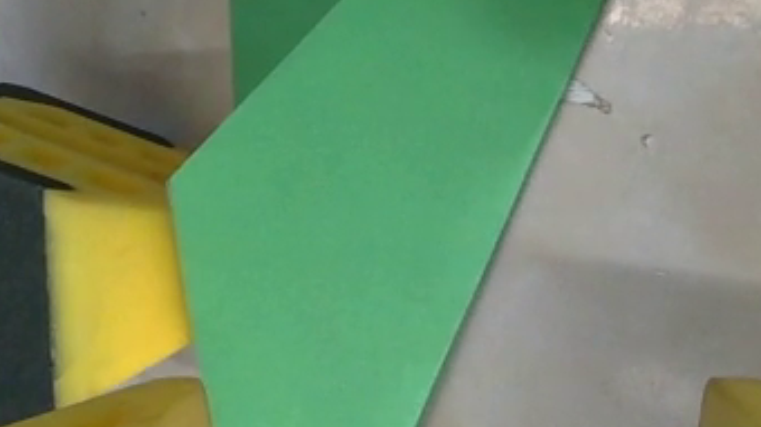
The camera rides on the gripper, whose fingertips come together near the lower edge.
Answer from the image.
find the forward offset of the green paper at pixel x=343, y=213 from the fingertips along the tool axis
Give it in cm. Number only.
4.5

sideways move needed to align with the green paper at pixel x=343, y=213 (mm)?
left 17

